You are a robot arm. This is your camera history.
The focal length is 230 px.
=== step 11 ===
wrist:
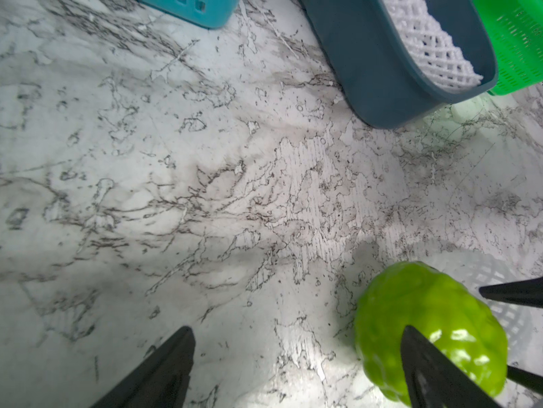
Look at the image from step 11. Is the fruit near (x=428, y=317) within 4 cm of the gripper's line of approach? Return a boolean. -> False
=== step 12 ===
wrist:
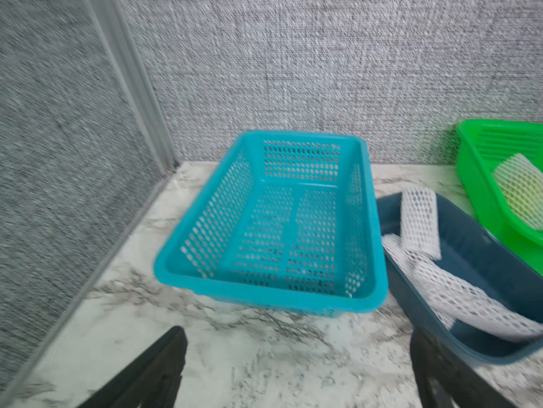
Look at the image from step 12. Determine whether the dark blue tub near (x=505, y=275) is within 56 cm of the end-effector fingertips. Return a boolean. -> True
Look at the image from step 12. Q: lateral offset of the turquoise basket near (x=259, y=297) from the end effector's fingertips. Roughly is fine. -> Left by 3 cm.
